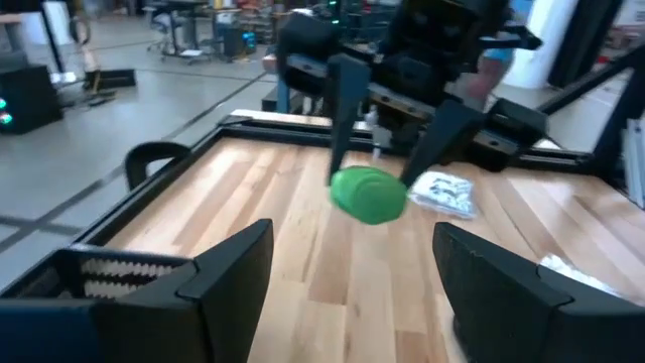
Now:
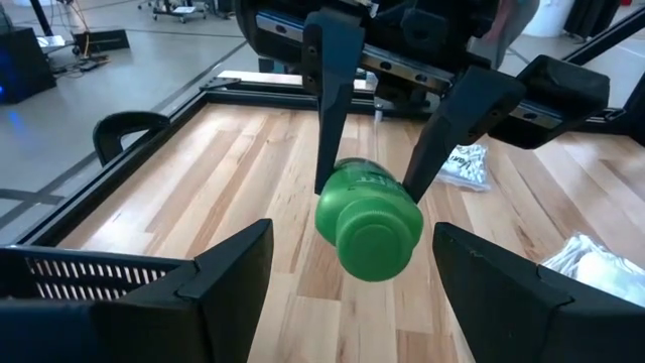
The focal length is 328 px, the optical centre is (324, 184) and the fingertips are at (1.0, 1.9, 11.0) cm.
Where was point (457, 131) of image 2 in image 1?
[435, 147]
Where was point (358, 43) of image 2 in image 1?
[366, 79]
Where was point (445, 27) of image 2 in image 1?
[429, 72]
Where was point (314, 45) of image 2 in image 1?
[334, 79]
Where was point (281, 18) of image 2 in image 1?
[308, 59]
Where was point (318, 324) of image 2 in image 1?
[327, 325]
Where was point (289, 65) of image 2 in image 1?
[311, 96]
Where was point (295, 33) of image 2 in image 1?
[318, 71]
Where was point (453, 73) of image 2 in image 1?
[435, 107]
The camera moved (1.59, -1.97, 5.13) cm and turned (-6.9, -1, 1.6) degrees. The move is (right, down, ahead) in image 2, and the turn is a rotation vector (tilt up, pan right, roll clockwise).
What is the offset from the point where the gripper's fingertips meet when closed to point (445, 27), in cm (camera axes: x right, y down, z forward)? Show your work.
Match in image 1: (429, 72)
Lens distortion: small
Corrected for the turn = (429, 72) rotated by (6.9, 1, -1.6) degrees = (437, 22)
Disparity in x = 437 - 445 = -8 px, too small to triangulate
Depth by eye ~ 15.5 cm
Right of the camera = (x - centre x) * depth / focal length = (445 - 324) * 15.5 / 328 = 5.7 cm
Down from the camera = (y - centre y) * depth / focal length = (27 - 184) * 15.5 / 328 = -7.4 cm
From the fingertips = (right, down, depth) - fingertips = (5.7, -7.4, 15.5) - (1.0, 1.9, 11.0) = (4.7, -9.3, 4.5) cm
If I closed now, would that point be between the fingertips? no
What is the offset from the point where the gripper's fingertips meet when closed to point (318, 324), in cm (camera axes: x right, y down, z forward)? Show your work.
Match in image 1: (327, 325)
Lens distortion: small
Corrected for the turn = (327, 325) rotated by (6.9, 1, -1.6) degrees = (336, 280)
Disparity in y = 280 - 324 = -44 px
Pixels from centre = 280 - 184 = 96 px
Depth = (focal length * move down - pixels from centre * move ahead) / disparity = (328 * (-1.97) - 96 * 5.13) / (-44) = (-646.16 - 492.48) / (-44) = -1138.64 / (-44) = 25.9 cm
Right of the camera = (x - centre x) * depth / focal length = (318 - 324) * 25.9 / 328 = -0.5 cm
Down from the camera = (y - centre y) * depth / focal length = (324 - 184) * 25.9 / 328 = 11.1 cm
From the fingertips = (right, down, depth) - fingertips = (-0.5, 11.1, 25.9) - (1.0, 1.9, 11.0) = (-1.5, 9.2, 14.9) cm
If I closed now, would that point be between the fingertips? no
